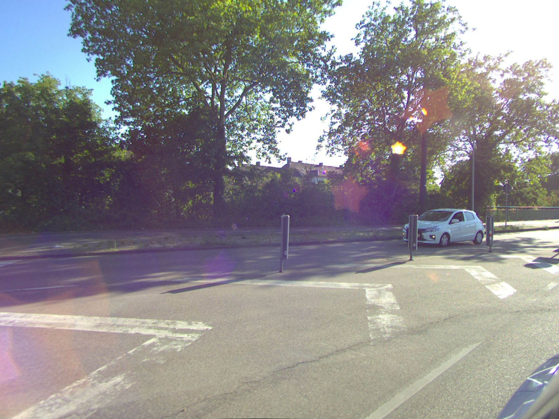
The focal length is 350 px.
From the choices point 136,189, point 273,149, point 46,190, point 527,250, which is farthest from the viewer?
point 273,149

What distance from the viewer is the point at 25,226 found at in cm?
1524

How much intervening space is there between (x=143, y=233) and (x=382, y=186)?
1641cm

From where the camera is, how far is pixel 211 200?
2004 cm

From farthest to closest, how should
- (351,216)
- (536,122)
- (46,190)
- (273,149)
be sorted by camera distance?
(536,122) → (351,216) → (273,149) → (46,190)

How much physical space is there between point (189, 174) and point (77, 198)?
18.4 ft

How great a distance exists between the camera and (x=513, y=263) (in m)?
9.48

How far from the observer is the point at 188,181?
18792mm

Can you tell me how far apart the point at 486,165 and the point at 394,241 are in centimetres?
2125

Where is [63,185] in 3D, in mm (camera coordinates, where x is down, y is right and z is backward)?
(-1111, -10404, -16122)

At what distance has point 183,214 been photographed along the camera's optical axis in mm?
19476

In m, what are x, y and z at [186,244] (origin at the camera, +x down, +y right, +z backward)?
(1.18, -3.28, -12.05)

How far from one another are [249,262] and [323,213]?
13.9 metres

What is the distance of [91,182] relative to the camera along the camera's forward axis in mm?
18208

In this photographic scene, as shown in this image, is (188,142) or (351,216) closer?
(188,142)

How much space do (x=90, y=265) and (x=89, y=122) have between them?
12.5 m

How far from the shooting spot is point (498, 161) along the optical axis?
31.5 metres

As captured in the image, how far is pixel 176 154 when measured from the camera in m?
17.8

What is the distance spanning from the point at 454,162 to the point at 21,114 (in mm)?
35102

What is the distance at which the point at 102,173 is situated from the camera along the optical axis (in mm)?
19828

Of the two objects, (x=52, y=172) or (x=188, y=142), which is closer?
(x=52, y=172)

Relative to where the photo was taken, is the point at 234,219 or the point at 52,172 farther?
the point at 234,219

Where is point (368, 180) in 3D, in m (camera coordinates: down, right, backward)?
(-2.12, 6.72, -26.94)
